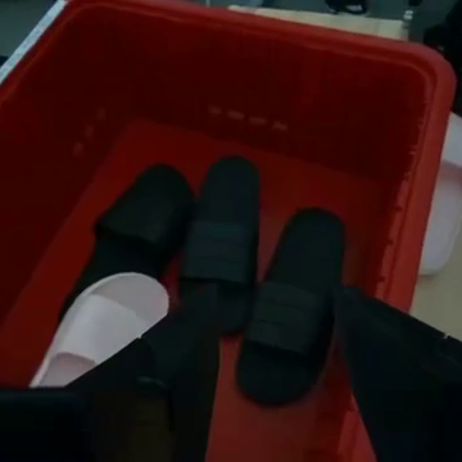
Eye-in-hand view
Operator: In an unmirrored copy of the camera image, which side of the pink slide seen at [117, 308] would the ribbed black slide seen at [282, 357] appear on: left or right?
Robot: right
Operator: Suppose the picture is mirrored top-to-bottom. Is the ribbed black slide seen at [282, 357] then to the right or left of the pink slide seen at [117, 308]?
Robot: right
